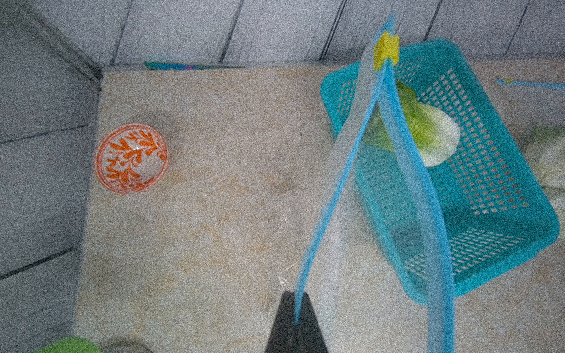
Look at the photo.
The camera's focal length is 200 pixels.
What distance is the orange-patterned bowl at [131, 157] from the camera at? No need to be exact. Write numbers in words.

Thirty-six centimetres.

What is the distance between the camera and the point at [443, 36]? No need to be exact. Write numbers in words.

Forty-one centimetres.

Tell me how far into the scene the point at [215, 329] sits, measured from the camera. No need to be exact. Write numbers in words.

Thirty-three centimetres.

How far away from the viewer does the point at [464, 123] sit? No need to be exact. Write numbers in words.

Thirty-four centimetres.

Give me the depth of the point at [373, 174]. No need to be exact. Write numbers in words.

Thirty-nine centimetres.

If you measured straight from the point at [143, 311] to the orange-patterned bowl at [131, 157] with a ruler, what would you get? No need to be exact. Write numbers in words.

Twenty-five centimetres.

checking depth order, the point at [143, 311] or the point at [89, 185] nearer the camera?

The point at [143, 311].

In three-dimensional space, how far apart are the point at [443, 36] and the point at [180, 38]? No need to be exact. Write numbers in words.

Fifty-three centimetres.

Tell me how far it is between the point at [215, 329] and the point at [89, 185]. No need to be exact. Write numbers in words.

Thirty-five centimetres.

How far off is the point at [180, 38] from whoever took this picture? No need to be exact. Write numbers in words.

Thirty-eight centimetres.

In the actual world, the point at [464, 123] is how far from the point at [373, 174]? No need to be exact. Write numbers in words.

Sixteen centimetres.

